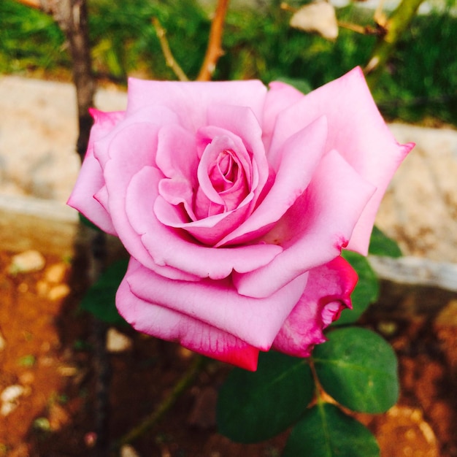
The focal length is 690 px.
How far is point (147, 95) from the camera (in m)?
0.207
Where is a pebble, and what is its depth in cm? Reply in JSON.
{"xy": [27, 262], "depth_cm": 40.1}
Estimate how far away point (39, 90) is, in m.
0.450
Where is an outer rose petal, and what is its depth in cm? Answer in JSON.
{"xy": [349, 139], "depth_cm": 20.1}
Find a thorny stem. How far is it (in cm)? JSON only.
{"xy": [163, 404], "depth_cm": 32.2}
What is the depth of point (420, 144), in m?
0.427
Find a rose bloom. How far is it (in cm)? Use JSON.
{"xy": [238, 208], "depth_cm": 19.2}
